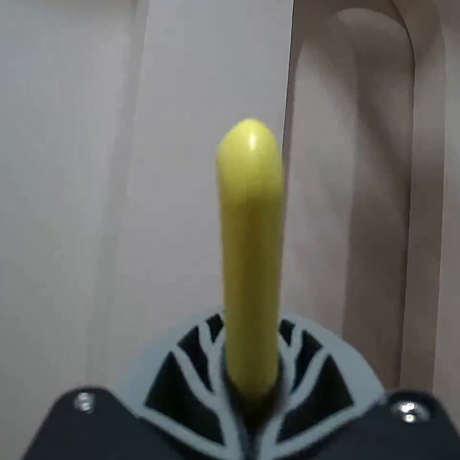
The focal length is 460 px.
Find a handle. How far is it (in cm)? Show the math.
Location: (249, 156)
Endpoints: (222, 270), (280, 267)
Size in the image = √((280 - 222)² + (270 - 267)²) = 58 px
Physical size ≈ 1.0 cm
Distance from the camera = focal length · physical size / size in the image = 460 · 1.0 / 58 = 7.9 cm
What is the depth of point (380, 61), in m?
2.062
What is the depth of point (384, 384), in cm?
190.3
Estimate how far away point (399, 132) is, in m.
2.081
